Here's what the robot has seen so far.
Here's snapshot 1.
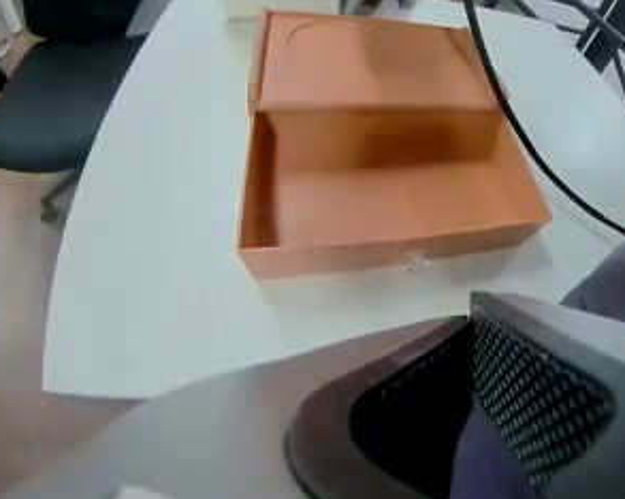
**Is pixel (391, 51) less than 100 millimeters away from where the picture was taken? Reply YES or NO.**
NO

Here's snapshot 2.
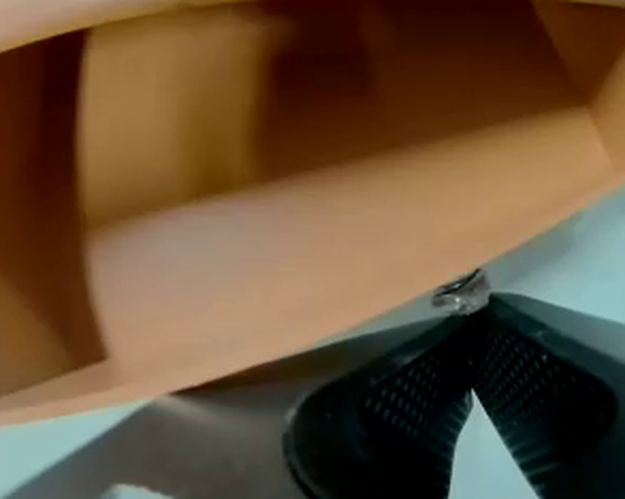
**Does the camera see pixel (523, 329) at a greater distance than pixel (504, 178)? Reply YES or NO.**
NO

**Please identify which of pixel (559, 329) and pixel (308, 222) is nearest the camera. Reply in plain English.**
Should be pixel (559, 329).

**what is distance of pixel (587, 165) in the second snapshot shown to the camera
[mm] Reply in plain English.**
Looks like 119 millimeters.

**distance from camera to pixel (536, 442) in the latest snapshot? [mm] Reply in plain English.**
It's 78 millimeters away.

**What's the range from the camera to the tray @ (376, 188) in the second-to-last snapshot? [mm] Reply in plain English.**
It's 337 millimeters away.

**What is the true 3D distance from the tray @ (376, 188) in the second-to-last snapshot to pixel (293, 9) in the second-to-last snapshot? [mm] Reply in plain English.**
About 312 millimeters.

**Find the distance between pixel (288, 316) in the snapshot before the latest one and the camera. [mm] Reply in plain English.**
It's roughly 307 millimeters from the lens.

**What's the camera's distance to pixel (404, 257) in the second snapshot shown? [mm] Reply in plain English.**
Depth: 121 millimeters.

